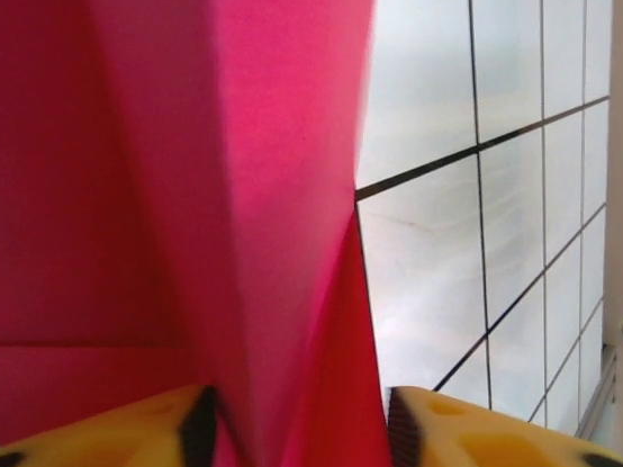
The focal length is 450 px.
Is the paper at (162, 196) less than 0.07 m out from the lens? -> No.
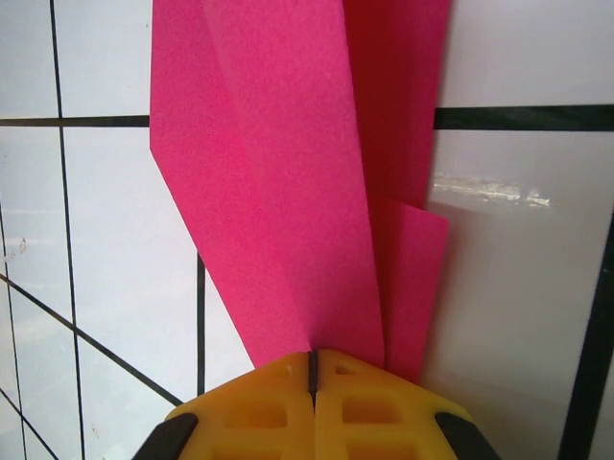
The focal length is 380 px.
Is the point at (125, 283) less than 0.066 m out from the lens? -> No.
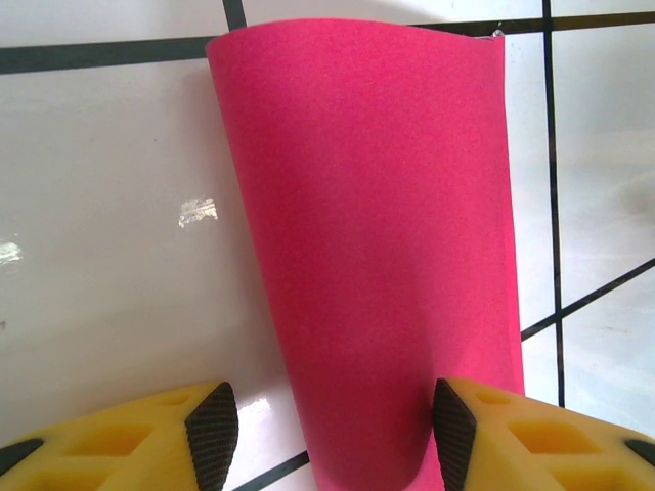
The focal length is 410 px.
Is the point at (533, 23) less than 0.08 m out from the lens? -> No.
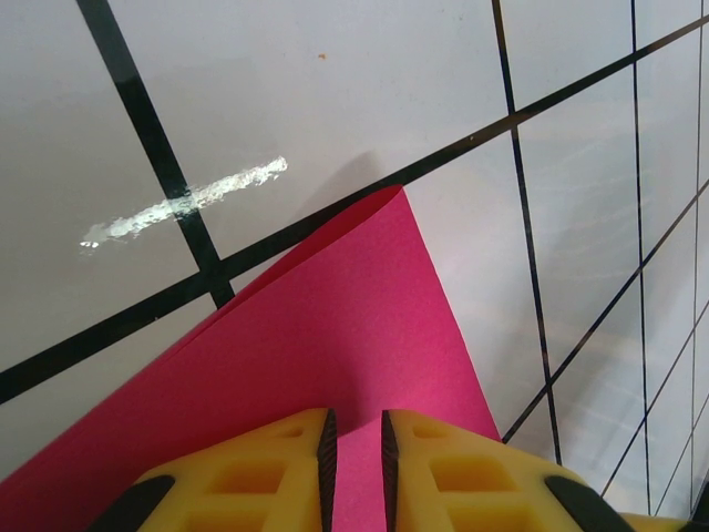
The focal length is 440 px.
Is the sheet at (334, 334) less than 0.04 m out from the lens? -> No.
